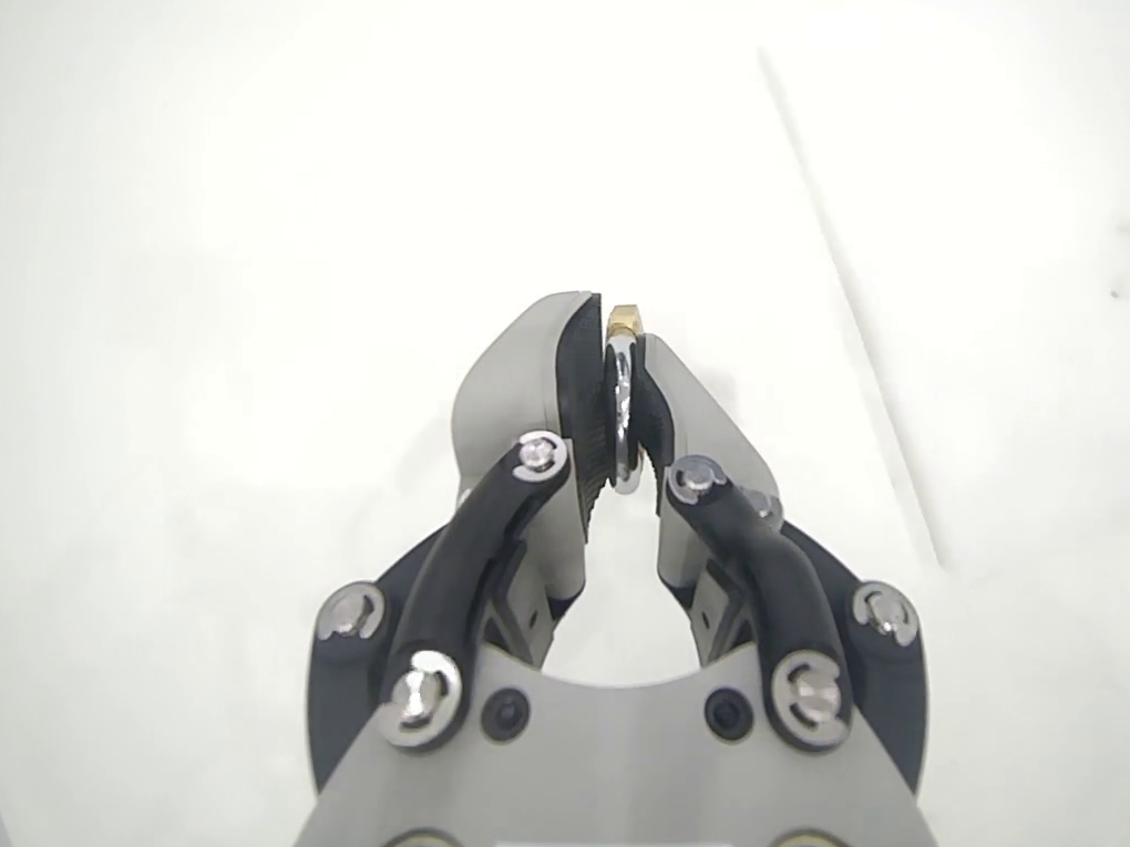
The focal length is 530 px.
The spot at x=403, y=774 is 5 inches above the table.
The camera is 7 inches above the table.
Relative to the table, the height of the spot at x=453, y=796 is 5 inches.
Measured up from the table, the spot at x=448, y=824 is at 5 inches.
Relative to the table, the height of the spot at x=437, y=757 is 5 inches.
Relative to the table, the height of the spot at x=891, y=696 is 5 inches.
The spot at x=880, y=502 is 0 inches above the table.
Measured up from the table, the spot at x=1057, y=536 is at 0 inches.
